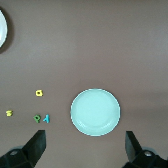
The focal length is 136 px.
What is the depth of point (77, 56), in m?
0.53
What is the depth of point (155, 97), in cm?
55.1
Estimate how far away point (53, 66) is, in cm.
54.3
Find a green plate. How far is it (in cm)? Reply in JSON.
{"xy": [95, 112], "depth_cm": 56.1}
